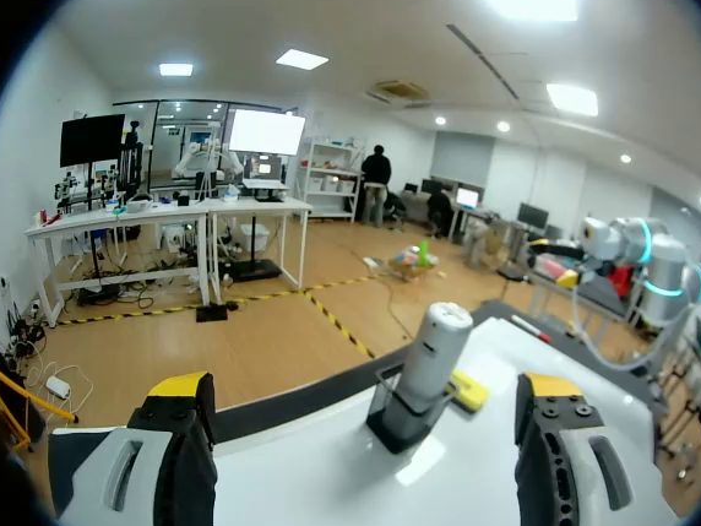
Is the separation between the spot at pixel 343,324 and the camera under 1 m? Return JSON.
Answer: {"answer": false}
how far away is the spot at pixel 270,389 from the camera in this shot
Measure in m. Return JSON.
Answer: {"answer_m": 1.20}
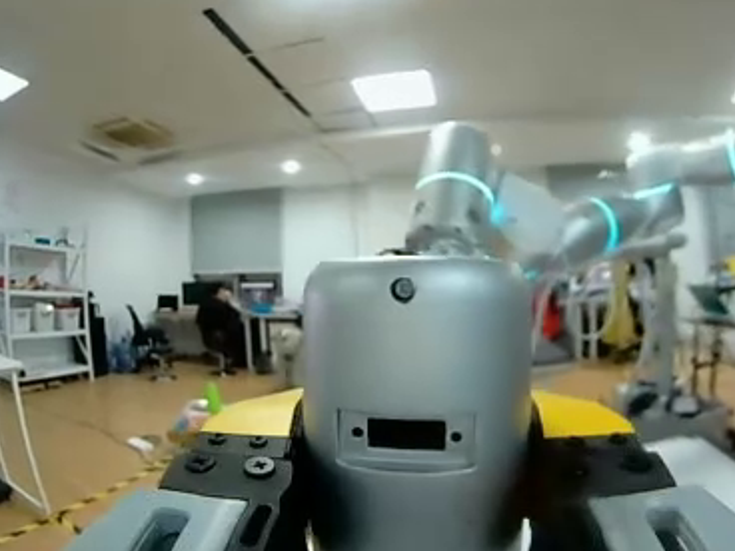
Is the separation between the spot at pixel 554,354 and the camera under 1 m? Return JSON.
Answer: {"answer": false}
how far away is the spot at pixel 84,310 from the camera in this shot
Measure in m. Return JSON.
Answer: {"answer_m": 4.12}
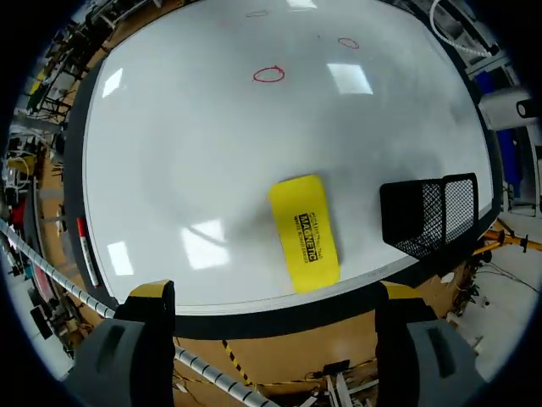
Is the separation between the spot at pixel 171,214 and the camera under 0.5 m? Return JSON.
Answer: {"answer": true}
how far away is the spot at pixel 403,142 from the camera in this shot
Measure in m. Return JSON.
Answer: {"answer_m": 0.18}
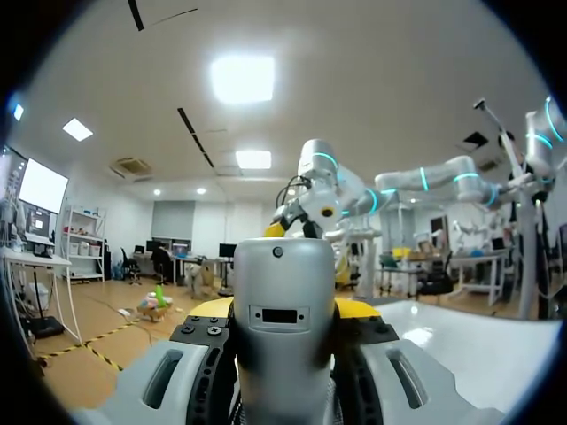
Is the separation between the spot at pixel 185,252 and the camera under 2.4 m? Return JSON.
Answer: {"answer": false}
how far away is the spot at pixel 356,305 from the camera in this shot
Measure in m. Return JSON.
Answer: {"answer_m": 0.09}
